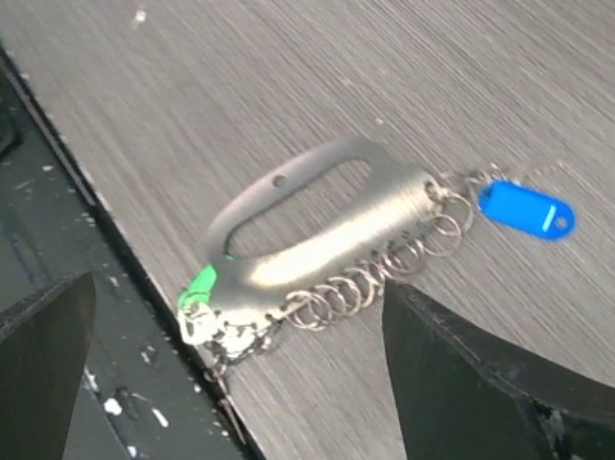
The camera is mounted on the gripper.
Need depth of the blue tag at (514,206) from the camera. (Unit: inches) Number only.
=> 12.5
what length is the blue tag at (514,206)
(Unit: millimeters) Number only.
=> 48
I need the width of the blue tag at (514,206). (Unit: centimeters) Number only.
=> 2.2
